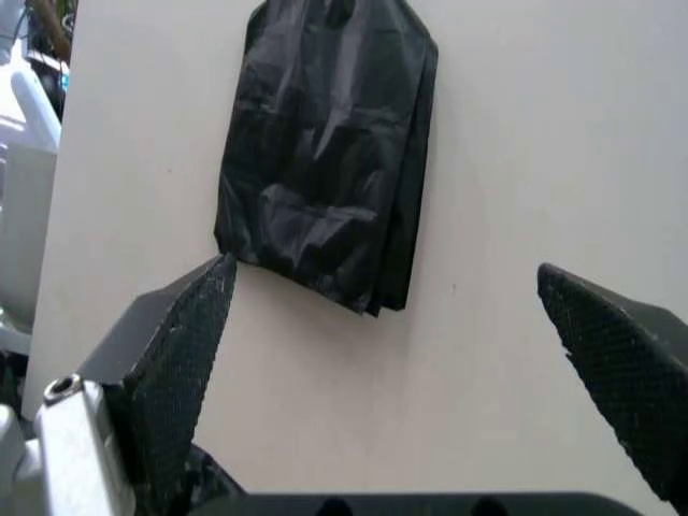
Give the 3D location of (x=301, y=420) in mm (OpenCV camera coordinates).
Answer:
(-61, 183, 533)

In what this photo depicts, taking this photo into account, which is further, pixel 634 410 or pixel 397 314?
pixel 397 314

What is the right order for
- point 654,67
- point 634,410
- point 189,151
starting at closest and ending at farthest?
point 634,410 < point 654,67 < point 189,151

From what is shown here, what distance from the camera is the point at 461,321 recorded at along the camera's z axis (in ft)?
1.53

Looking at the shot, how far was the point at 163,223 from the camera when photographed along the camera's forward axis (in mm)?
615

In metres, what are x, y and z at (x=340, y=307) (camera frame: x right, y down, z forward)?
(-0.001, 0.053, 0.522)

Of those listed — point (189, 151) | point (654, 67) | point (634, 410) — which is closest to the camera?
point (634, 410)

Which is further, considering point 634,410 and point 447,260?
point 447,260

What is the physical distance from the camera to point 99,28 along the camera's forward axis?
2.209 ft

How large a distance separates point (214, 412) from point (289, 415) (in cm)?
13.6

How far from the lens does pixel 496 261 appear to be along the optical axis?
0.46 metres

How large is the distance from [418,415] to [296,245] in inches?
9.68

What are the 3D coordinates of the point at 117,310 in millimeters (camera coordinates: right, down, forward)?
(-414, 68, 640)

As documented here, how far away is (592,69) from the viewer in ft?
1.41

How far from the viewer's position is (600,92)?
42.6 centimetres

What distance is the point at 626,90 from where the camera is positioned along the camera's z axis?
418 millimetres

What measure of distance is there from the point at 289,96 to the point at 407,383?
0.35m

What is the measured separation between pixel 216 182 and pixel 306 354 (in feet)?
0.87

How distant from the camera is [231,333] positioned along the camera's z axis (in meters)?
0.57

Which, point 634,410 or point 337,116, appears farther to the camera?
point 337,116

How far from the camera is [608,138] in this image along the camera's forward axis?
42.2cm

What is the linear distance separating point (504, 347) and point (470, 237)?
4.59 inches

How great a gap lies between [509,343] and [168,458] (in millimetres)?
455
